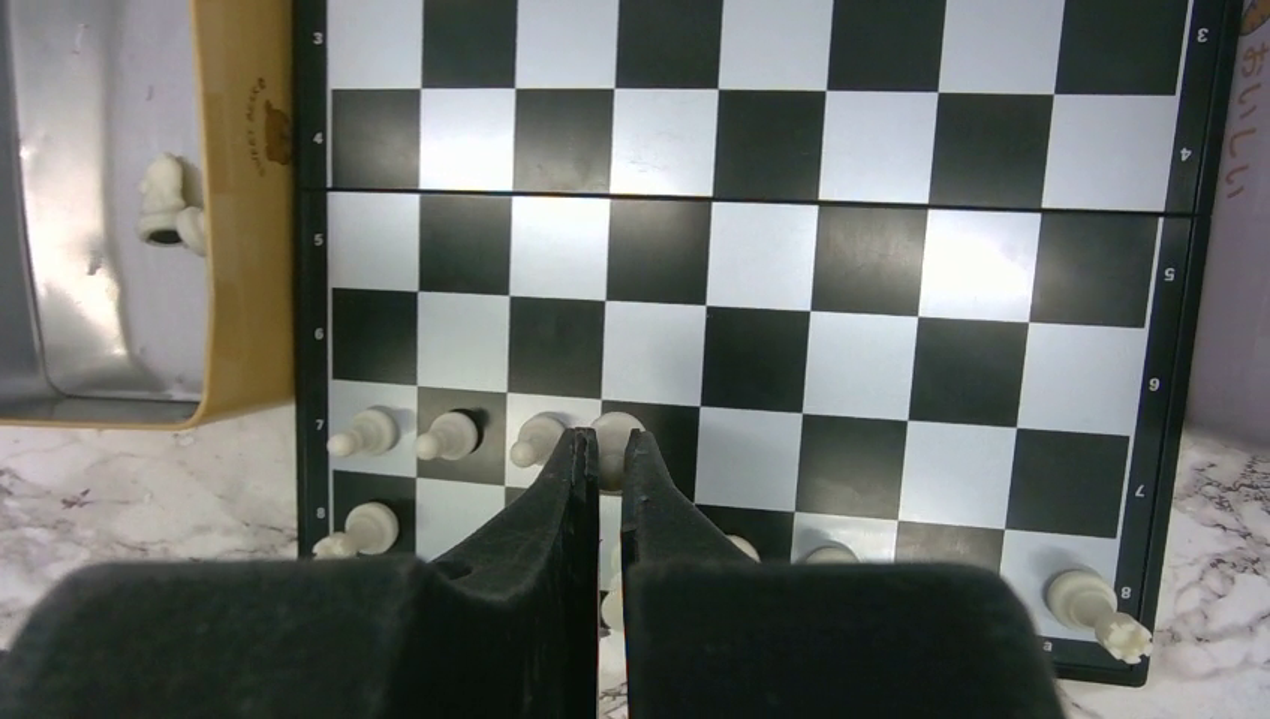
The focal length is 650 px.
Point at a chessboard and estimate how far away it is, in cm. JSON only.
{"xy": [749, 270], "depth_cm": 19.7}
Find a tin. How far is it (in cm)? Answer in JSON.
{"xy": [247, 211], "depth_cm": 19.8}
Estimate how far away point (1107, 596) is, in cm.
18.6
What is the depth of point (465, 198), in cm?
20.7
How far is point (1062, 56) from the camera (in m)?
0.179
